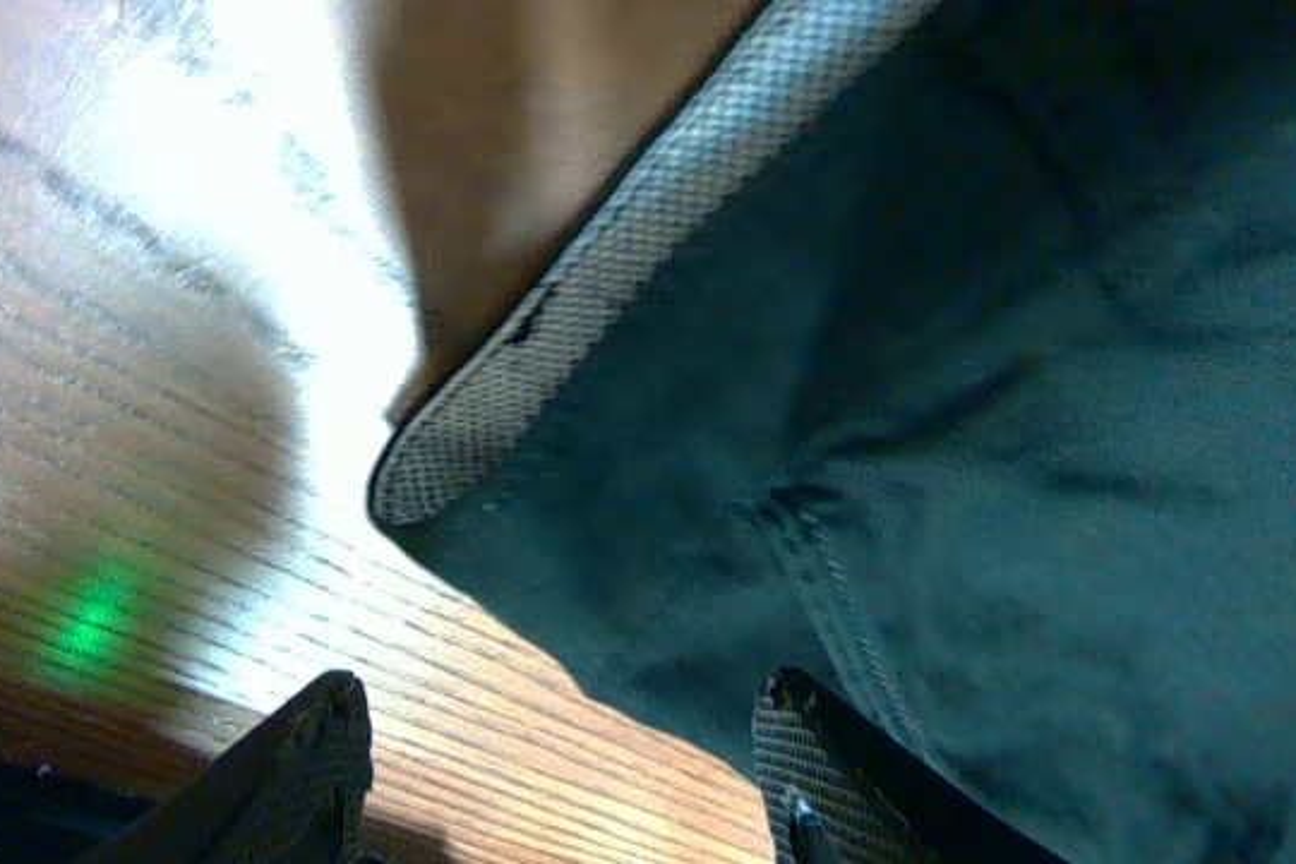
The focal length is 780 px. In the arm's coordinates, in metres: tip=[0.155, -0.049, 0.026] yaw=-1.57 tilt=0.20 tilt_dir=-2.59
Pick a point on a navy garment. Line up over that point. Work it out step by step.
Navy garment: at (920, 466)
Going straight down, the gripper lands at: (536, 492)
Error right in the picture ≈ 0.064 m
Error up in the picture ≈ 0.003 m
Picture right, in the arm's axes = (cos(yaw), sin(yaw)) = (cos(-1.57), sin(-1.57)) = (0.001, -1.000)
Picture up, in the arm's axes = (-sin(yaw), cos(yaw)) = (1.000, 0.001)
Move = error right × picture right + error up × picture up = 0.064 × (0.001, -1.000) + 0.003 × (1.000, 0.001) = (0.003, -0.064) m
New position = tip + move = (0.155, -0.049) + (0.003, -0.064) = (0.158, -0.113) m
Distance to move = √(0.003² + (-0.064)²) = 0.064 m
Already lined up (within 0.02 m)? 0.064 ≥ 0.02, so no
